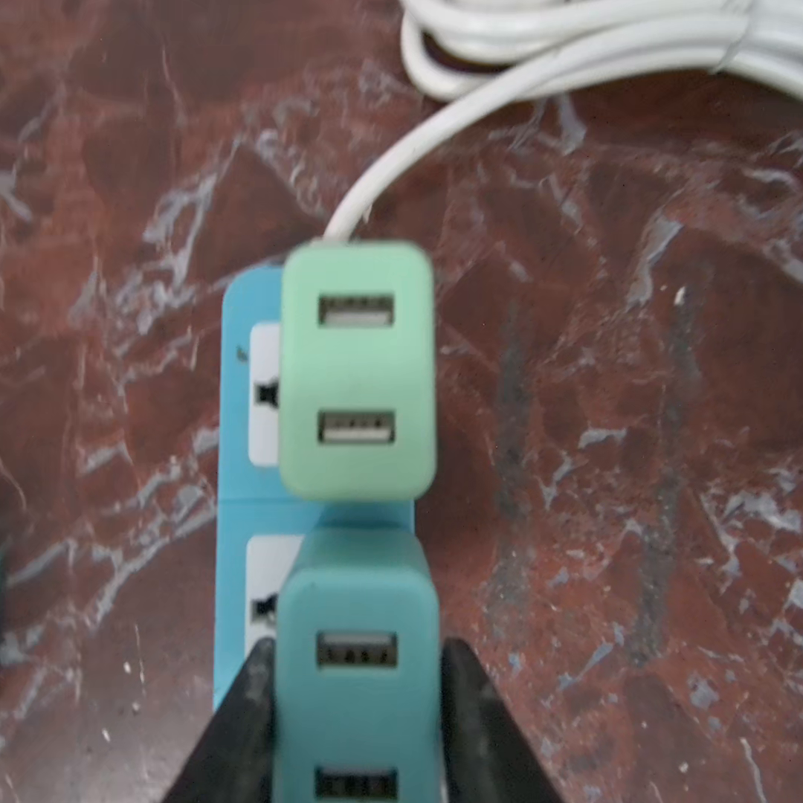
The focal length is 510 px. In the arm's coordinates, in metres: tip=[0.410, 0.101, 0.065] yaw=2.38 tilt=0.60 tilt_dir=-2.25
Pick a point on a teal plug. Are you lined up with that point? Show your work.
Teal plug: at (359, 722)
Where the gripper would land, going straight down: (348, 663)
Offset right in the image ≈ 0.003 m
Offset up in the image ≈ -0.001 m
Image right, in the arm's axes = (cos(yaw), sin(yaw)) = (cos(2.38), sin(2.38)) = (-0.724, 0.690)
Image up, in the arm's axes = (-sin(yaw), cos(yaw)) = (-0.690, -0.724)
Move = offset right × image right + offset up × image up = 0.003 × (-0.724, 0.690) + (-0.001) × (-0.690, -0.724) = (-0.001, 0.003) m
New position = tip + move = (0.410, 0.101) + (-0.001, 0.003) = (0.409, 0.104) m
Length of the move = √((-0.001)² + 0.003²) = 0.003 m
Lined up (within 0.02 m)? 0.003 < 0.02, so yes
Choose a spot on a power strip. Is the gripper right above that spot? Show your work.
Power strip: at (247, 504)
Where the gripper would land, going straight down: (348, 663)
Offset right in the image ≈ -0.025 m
Offset up in the image ≈ 0.025 m
Image right, in the arm's axes = (cos(yaw), sin(yaw)) = (cos(2.38), sin(2.38)) = (-0.724, 0.690)
Image up, in the arm's axes = (-sin(yaw), cos(yaw)) = (-0.690, -0.724)
Move = offset right × image right + offset up × image up = -0.025 × (-0.724, 0.690) + 0.025 × (-0.690, -0.724) = (0.001, -0.035) m
New position = tip + move = (0.410, 0.101) + (0.001, -0.035) = (0.411, 0.066) m
Length of the move = √(0.001² + (-0.035)²) = 0.035 m
Lined up (within 0.02 m)? 0.035 ≥ 0.02, so no
